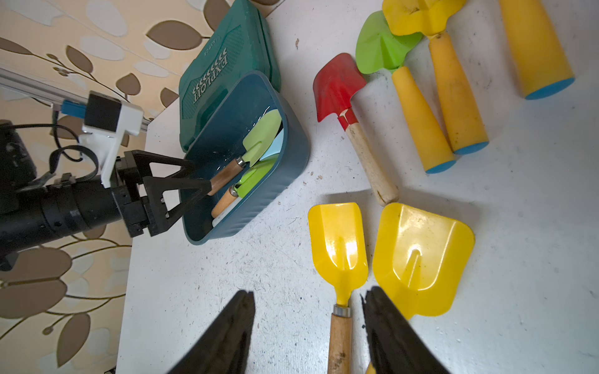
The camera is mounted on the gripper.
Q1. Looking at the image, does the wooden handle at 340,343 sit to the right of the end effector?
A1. Yes

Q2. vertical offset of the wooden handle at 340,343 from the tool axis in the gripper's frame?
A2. 139 mm down

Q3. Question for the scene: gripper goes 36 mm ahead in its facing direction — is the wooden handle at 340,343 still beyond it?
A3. Yes

